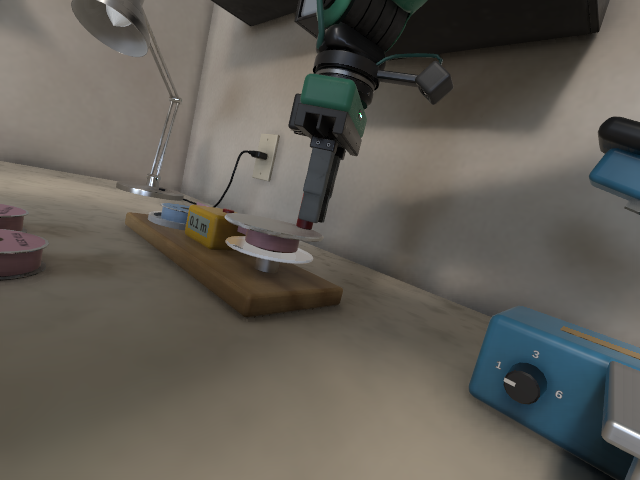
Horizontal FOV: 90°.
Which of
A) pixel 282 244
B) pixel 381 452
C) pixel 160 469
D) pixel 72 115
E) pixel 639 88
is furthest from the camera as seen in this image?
pixel 72 115

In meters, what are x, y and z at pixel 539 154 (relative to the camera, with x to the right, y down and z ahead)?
(0.294, -0.114, 0.428)

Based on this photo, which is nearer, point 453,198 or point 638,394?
point 638,394

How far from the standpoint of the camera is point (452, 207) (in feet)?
1.646

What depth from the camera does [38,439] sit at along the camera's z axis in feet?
0.372

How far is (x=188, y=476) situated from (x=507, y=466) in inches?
5.84

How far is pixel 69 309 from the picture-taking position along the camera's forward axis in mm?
203

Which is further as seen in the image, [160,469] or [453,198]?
[453,198]

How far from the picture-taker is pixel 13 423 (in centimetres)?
11.7

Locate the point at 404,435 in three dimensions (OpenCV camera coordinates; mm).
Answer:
(43, 99, 162)

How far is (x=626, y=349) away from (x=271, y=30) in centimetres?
96.6

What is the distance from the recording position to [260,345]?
8.50 inches

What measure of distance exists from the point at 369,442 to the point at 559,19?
0.508 m

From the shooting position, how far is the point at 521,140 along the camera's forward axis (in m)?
0.443

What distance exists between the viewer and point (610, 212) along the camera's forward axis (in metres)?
0.377

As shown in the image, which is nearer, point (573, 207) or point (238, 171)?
point (573, 207)

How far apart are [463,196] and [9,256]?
518 mm

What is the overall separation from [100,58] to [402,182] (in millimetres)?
951

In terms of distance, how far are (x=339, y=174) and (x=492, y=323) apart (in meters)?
0.499

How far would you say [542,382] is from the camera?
17.9cm

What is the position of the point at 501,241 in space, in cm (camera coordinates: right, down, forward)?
(25.7, 0.2, 45.2)

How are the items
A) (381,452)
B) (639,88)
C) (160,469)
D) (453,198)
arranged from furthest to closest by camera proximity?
(453,198)
(639,88)
(381,452)
(160,469)

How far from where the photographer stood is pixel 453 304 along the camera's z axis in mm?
465
